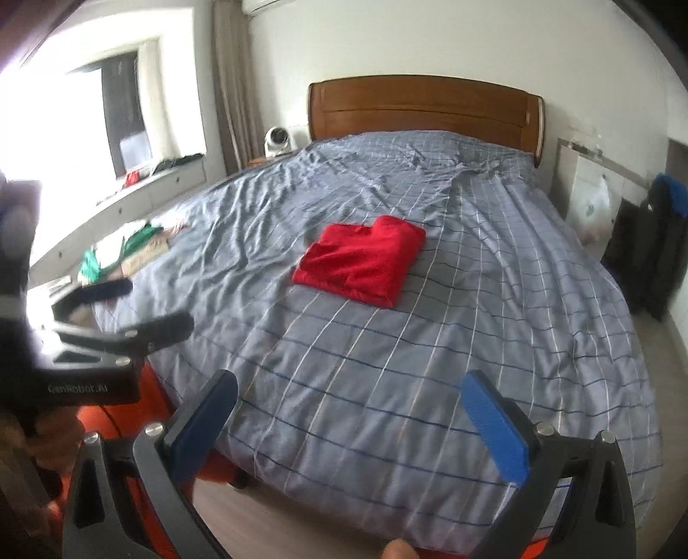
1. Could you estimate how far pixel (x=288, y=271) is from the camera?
48.9 centimetres
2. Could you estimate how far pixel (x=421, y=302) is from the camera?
40.3 centimetres
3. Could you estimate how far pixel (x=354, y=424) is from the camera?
26.9 centimetres
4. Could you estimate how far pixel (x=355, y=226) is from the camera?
56.8 centimetres
